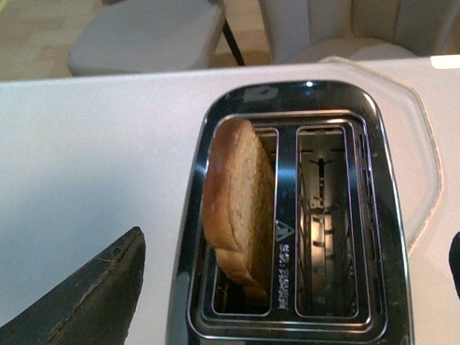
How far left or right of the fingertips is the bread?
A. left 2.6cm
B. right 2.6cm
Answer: A
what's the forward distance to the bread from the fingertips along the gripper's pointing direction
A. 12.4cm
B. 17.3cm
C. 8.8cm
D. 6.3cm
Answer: A
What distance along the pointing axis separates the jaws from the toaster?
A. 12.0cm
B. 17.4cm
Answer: A
